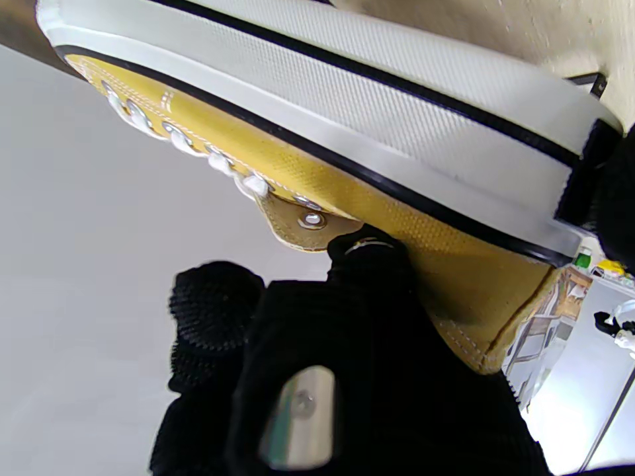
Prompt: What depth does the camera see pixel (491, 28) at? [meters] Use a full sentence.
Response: Pixel (491, 28) appears at a camera distance of 0.311 m.

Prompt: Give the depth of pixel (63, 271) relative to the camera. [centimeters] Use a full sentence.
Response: Pixel (63, 271) appears at a camera distance of 39.4 cm.

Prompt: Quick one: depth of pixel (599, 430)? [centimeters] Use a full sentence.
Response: Measured from the camera, pixel (599, 430) is 214.4 cm away.

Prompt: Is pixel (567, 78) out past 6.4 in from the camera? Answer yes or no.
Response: Yes.

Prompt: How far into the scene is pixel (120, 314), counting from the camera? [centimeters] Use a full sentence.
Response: The z-distance from the camera to pixel (120, 314) is 43.5 cm.

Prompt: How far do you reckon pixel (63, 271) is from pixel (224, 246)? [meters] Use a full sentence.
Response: Going straight from pixel (63, 271) to pixel (224, 246) covers 0.162 m.

